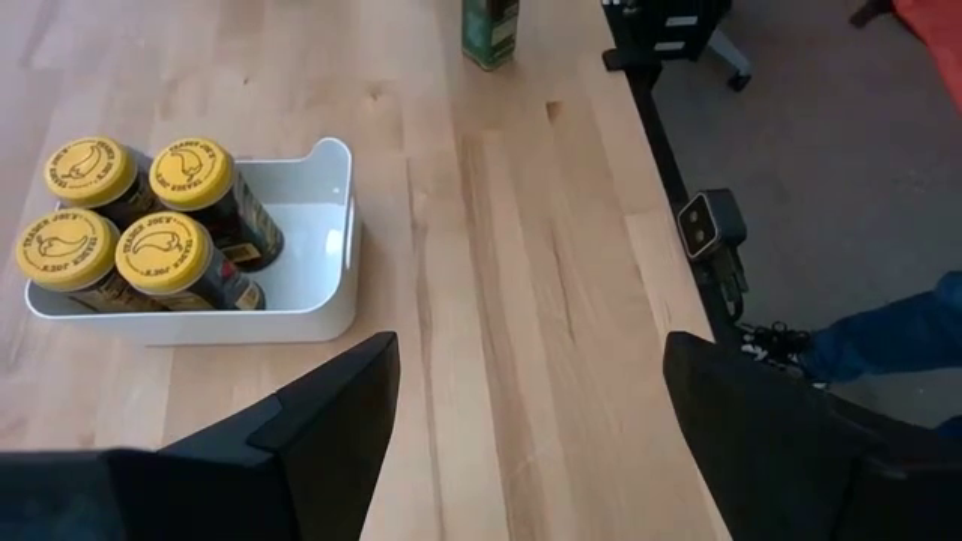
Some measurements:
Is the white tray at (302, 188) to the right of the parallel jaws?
No.
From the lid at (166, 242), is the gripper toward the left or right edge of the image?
Right.
